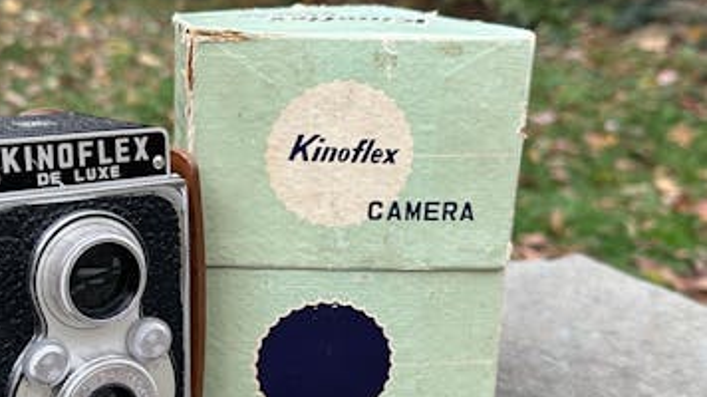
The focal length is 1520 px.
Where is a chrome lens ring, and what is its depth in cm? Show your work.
Location: (98, 282)
Opposite edges: (44, 304), (138, 239)
Size in the image = √((138 − 44)² + (304 − 239)²) = 114 px
Physical size ≈ 3.5 cm
Depth = focal length × physical size / size in the image = 1520 × 3.5 / 114 = 46.7 cm
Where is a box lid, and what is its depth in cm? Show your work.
Location: (354, 133)
Opposite edges: (179, 118), (517, 153)
Size in the image = √((517 − 179)² + (153 − 118)²) = 340 px
Physical size ≈ 11.5 cm
Depth = focal length × physical size / size in the image = 1520 × 11.5 / 340 = 51.4 cm
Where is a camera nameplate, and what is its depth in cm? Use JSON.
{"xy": [70, 161], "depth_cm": 46.0}
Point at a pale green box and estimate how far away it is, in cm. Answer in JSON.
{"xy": [350, 229], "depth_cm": 52.4}
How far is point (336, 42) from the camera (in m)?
0.502
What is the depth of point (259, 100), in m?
0.507
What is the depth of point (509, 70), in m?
0.512
